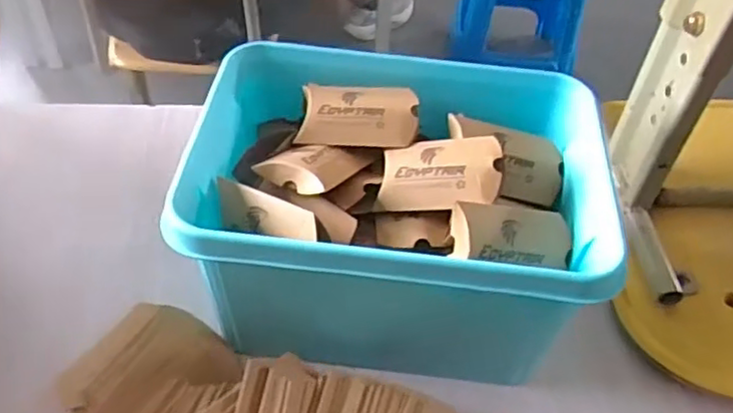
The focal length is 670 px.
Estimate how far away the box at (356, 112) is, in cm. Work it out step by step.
Endpoints: (305, 114), (419, 118)
Real size ~ 8.2 cm
Size in pixels = sqrt((419 - 305)**2 + (118 - 114)**2) = 114 px
Distance = focal length * real size / size in pixels = 670 * 8.2 / 114 = 48.2 cm
